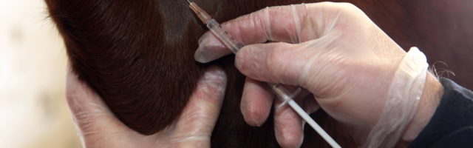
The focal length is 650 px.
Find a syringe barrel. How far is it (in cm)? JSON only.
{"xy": [224, 35], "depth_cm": 42.1}
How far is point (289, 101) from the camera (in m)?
0.427
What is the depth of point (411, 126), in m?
0.434
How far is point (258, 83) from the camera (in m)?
0.438
